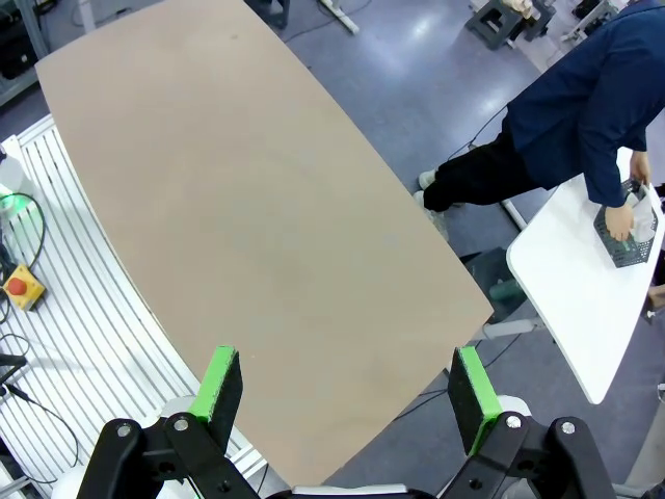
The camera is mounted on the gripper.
I'd like the distance from the camera to the spot at (558, 340). Measure in centimeters. A rough figure will do. Answer in a sentence.

Looking through the camera, the spot at (558, 340) is about 90 centimeters away.

Check if the spot at (212, 322) is closer to camera than the spot at (516, 252). (Y/N)

Y.

How far back from the lens is the spot at (183, 86) (centimeters)? A rough figure will do. Tell me briefly.

The camera depth at the spot at (183, 86) is 76 centimeters.

